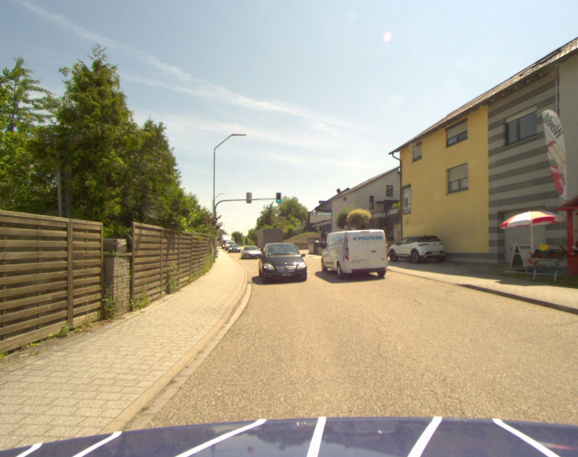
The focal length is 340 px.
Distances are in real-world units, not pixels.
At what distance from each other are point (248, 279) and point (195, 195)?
7.13m

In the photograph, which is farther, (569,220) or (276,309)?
(569,220)

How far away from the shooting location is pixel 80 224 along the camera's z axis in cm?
708

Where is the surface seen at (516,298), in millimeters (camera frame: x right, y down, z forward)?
(5524, 1692, 7616)

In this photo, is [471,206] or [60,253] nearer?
[60,253]

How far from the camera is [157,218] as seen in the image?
9.35m

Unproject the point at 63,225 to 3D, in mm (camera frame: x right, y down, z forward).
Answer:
(-4171, -33, 6884)

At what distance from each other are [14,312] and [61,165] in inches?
123

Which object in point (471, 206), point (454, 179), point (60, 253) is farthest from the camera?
point (454, 179)

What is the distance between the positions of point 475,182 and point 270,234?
27133 millimetres

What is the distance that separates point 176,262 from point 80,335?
4843 mm

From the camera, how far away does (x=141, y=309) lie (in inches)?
307

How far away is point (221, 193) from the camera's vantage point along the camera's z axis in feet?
182

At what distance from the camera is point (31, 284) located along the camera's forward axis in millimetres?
5196

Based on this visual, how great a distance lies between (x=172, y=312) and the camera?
26.5 ft

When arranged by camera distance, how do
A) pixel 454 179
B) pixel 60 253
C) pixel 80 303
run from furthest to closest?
pixel 454 179 → pixel 80 303 → pixel 60 253

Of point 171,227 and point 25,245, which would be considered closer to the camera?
point 25,245

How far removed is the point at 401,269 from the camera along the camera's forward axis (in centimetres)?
1620

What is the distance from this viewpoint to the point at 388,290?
10809mm

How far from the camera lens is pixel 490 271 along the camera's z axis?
43.6 ft

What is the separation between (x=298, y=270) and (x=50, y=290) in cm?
890

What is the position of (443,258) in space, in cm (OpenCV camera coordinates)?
(853, 167, 1784)

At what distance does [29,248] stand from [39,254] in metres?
0.23
